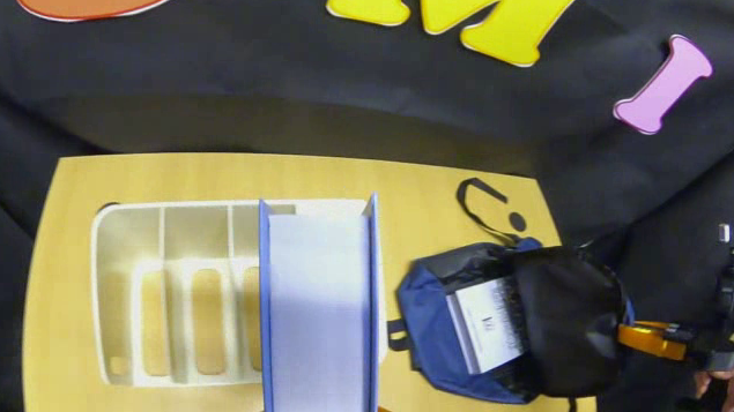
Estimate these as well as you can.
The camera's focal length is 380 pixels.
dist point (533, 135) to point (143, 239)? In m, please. 0.75 m
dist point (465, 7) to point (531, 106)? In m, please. 0.28 m
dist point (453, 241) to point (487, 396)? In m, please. 0.36 m
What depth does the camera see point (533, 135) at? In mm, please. About 716 mm from the camera.
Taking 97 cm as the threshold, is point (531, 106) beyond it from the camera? no
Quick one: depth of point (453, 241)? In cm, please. It's about 77 cm away.
